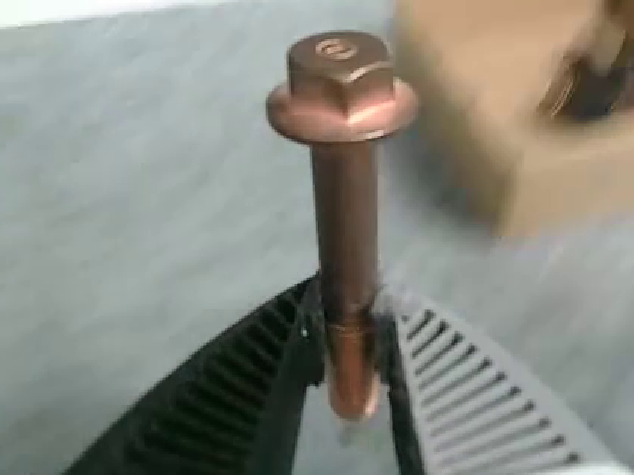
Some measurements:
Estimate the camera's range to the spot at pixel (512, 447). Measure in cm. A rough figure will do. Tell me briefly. Close to 9 cm.
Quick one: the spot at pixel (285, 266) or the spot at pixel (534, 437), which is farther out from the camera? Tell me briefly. The spot at pixel (285, 266) lies farther out.
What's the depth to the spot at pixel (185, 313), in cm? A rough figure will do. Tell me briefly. Close to 30 cm.
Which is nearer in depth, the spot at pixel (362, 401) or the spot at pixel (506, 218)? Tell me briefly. The spot at pixel (362, 401) is closer.
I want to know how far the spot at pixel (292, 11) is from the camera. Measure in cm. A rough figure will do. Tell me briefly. I'd estimate 45 cm.
